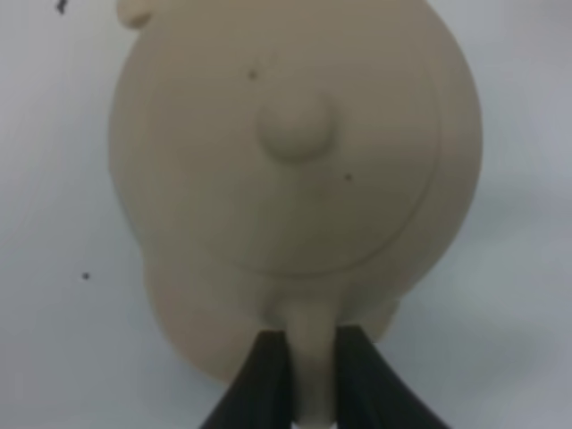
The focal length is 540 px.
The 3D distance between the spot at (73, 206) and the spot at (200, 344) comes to 7.5 cm.
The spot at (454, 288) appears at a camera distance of 25.5 cm.
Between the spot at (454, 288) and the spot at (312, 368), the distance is 16.8 cm.
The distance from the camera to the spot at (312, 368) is 10.4 cm.
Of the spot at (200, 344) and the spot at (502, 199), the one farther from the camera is the spot at (502, 199).
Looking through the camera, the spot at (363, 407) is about 8.5 cm away.
